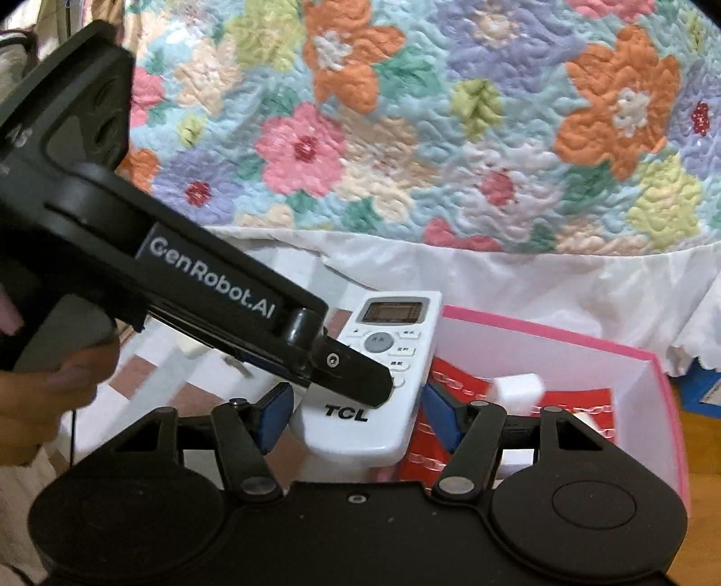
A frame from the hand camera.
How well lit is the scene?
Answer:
Brightly and fairly evenly lit
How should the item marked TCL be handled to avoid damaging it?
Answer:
It should be held gently but securely by its sides, without pressing the buttons or the screen.
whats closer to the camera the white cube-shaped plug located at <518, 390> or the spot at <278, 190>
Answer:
white cube-shaped plug located at <518, 390>
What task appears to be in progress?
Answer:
Moving a remote control with a gripper
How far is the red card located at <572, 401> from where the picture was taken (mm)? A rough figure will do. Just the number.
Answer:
338
